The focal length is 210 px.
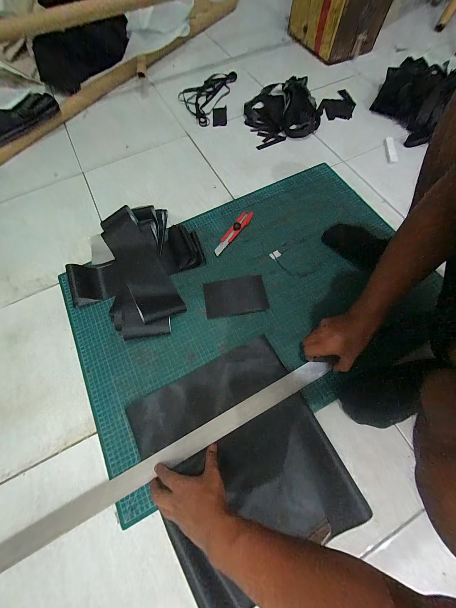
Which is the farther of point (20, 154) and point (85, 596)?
point (20, 154)

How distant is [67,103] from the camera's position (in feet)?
2.782

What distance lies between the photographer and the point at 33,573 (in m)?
0.364

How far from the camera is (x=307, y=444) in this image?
1.406 ft

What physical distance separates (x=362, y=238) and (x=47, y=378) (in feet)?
2.804

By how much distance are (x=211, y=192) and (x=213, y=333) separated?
44.9cm

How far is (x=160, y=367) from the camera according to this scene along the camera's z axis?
48.0 centimetres

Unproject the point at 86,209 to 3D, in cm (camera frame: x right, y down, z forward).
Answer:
(-44.2, -29.6, 65.1)

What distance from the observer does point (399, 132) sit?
29.08 inches

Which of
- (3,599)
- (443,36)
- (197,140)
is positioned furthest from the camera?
(443,36)

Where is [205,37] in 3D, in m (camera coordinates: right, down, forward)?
(-0.099, -1.182, 0.927)

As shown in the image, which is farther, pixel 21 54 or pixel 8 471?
pixel 21 54

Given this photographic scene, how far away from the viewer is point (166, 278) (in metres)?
0.557

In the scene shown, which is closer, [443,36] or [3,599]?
[3,599]

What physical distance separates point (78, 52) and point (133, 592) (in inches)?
67.05

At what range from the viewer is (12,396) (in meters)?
0.464

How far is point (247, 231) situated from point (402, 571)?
75.3cm

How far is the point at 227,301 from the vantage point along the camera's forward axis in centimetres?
53.8

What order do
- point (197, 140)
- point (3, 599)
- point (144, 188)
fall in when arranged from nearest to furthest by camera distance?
point (3, 599) → point (144, 188) → point (197, 140)

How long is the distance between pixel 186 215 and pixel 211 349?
40.5 centimetres

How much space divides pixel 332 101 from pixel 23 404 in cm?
137.6

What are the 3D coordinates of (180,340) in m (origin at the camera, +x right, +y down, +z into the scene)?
(-0.115, 0.088, 0.502)

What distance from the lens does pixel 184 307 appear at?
534 mm
